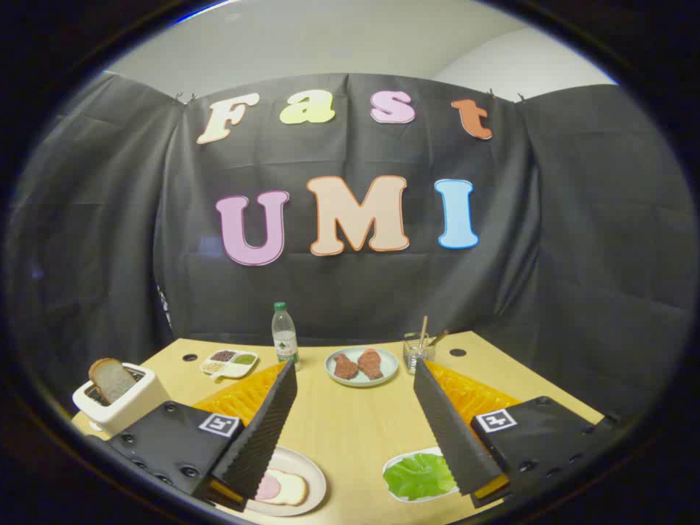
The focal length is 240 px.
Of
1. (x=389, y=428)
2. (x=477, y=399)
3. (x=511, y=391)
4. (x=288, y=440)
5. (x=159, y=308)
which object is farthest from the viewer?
(x=159, y=308)

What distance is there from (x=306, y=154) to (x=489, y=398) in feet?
3.18

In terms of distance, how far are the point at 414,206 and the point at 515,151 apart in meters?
0.65

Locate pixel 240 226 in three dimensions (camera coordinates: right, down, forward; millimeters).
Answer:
(-424, -164, 855)

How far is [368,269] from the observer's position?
35.19 inches

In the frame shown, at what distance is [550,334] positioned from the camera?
0.75m

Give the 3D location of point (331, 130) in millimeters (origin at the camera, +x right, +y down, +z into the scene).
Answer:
(-81, -612, 831)

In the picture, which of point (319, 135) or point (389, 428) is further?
point (319, 135)

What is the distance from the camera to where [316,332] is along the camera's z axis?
2.956 ft

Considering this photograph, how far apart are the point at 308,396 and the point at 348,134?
103.0 centimetres

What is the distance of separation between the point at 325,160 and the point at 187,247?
689 millimetres

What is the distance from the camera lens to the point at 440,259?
90.2 centimetres

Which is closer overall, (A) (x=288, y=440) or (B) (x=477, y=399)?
(B) (x=477, y=399)

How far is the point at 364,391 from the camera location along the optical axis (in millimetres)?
519

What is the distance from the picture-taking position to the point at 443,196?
2.884 ft

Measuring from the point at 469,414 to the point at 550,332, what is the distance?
1.13 m

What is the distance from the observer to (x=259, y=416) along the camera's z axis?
0.238 ft

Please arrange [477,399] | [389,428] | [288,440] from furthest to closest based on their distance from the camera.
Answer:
[389,428]
[288,440]
[477,399]

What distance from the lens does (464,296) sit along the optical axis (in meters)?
0.88

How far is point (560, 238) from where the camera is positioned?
28.78 inches

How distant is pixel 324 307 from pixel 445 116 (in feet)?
3.65

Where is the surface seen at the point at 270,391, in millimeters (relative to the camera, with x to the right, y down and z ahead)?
(-40, 71, 95)
